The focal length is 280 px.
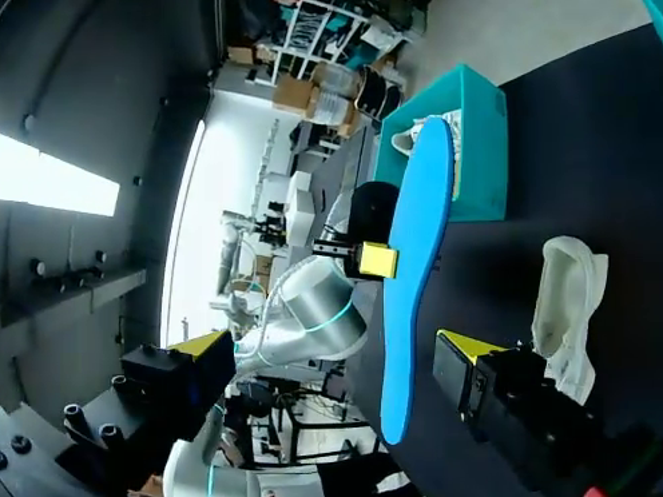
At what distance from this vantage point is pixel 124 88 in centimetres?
247.0

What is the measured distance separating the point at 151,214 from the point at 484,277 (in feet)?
16.309

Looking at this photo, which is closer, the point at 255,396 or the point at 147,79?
the point at 255,396

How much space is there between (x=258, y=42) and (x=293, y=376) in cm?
403.6

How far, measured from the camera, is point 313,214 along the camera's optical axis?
2038 mm

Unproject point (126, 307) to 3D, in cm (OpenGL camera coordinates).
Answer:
(-373.6, -114.1, -404.9)

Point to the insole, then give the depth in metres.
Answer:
(413, 266), 0.178 metres

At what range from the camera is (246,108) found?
4358 mm

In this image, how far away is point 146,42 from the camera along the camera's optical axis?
2.380m

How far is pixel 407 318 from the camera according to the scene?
0.590ft

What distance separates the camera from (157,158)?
3.993m

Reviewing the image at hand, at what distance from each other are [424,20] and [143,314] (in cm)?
611.9

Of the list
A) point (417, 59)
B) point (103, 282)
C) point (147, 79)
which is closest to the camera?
point (417, 59)

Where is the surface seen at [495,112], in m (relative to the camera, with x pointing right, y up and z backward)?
(0.337, 0.274, -0.456)

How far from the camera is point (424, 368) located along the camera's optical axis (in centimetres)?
61.4

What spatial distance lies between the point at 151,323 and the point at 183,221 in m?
1.995

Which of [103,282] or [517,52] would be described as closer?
[517,52]

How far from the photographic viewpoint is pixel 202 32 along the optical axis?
9.343 feet
